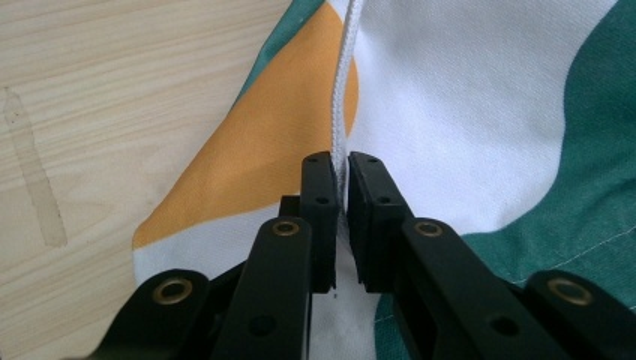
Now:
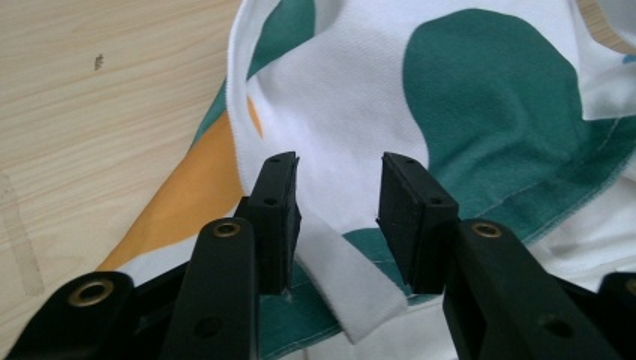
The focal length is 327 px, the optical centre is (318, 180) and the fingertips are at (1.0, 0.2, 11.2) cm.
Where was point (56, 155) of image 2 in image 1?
[77, 74]
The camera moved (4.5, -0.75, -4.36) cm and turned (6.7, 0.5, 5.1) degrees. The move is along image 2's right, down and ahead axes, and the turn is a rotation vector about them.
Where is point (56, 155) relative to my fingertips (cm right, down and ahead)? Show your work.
Same point in image 1: (77, 74)
Lens distortion: small
Without the rotation = (77, 74) rotated by (-6.7, -0.5, -5.1) degrees = (72, 136)
Parallax in y = 136 - 155 = -19 px
Pixels from centre = 136 - 180 = -44 px
Depth = (focal length × move down - pixels from centre × move ahead) / parallax = (327 × (-0.75) - (-44) × (-4.36)) / (-19) = (-245.25 - 191.84) / (-19) = -437.09 / (-19) = 23.0 cm
Right of the camera ≈ -18.7 cm
Down from the camera ≈ -1.8 cm
Offset = (right, down, depth) - fingertips = (-18.7, -1.8, 23.0) - (1.0, 0.2, 11.2) = (-19.7, -2.0, 11.8) cm
Is that point where the fingertips would close? no
